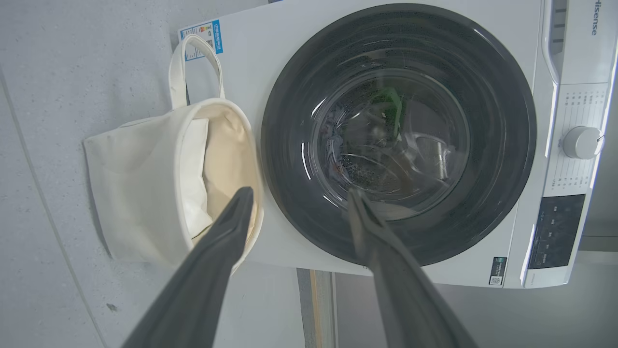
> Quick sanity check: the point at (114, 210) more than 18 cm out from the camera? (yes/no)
Yes.
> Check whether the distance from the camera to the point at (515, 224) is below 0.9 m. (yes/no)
Yes.
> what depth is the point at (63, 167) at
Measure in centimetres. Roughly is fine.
About 37 cm.
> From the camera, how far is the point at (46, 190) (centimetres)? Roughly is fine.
About 36 cm.
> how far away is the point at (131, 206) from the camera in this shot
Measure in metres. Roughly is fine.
About 0.34 m.
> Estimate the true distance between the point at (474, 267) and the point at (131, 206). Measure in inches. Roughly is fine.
About 24 in.
